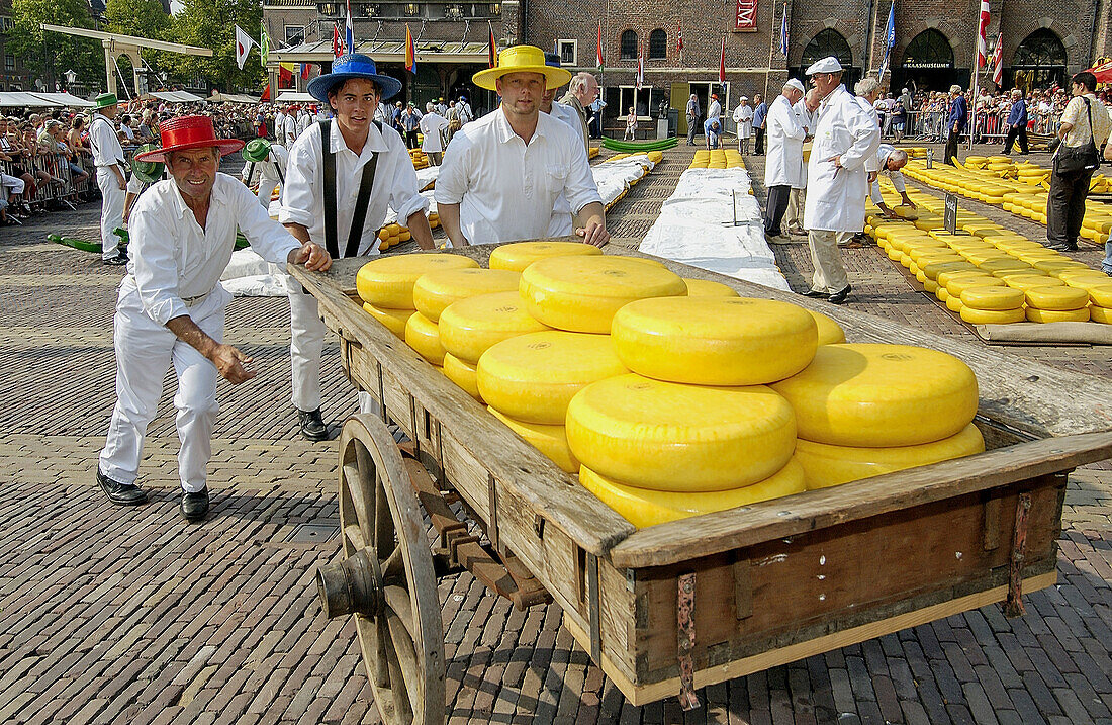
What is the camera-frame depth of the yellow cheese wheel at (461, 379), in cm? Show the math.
Edge pixels: (442, 370), (483, 400)
Real size across the view ≈ 15.6 cm
Size in pixels = √((483 − 442)² + (400 − 370)²) = 51 px
Focal length ≈ 870 px
Distance from the camera = focal length × real size / size in pixels = 870 × 15.6 / 51 = 266.1 cm
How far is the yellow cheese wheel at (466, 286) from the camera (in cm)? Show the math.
Edge pixels: (417, 311), (519, 272)
Real size across the view ≈ 38.5 cm
Size in pixels = √((519 − 417)² + (311 − 272)²) = 109 px
Distance from the camera = focal length × real size / size in pixels = 870 × 38.5 / 109 = 307.3 cm
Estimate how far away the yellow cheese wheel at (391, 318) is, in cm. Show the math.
Edge pixels: (362, 306), (406, 323)
Real size across the view ≈ 18.6 cm
Size in pixels = √((406 − 362)² + (323 − 306)²) = 47 px
Distance from the camera = focal length × real size / size in pixels = 870 × 18.6 / 47 = 344.3 cm
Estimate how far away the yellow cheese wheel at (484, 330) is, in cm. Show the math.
Edge pixels: (441, 344), (524, 303)
Real size across the view ≈ 28.0 cm
Size in pixels = √((524 − 441)² + (344 − 303)²) = 93 px
Distance from the camera = focal length × real size / size in pixels = 870 × 28.0 / 93 = 261.9 cm
